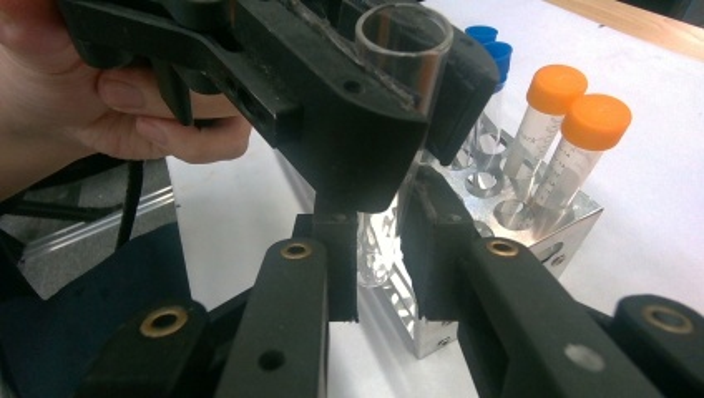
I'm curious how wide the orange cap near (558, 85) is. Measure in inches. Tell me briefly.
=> Side to side, the width of the orange cap near (558, 85) is about 0.7 inches.
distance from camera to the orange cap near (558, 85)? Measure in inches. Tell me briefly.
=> From the viewpoint of this photo, the orange cap near (558, 85) is 5.7 inches away.
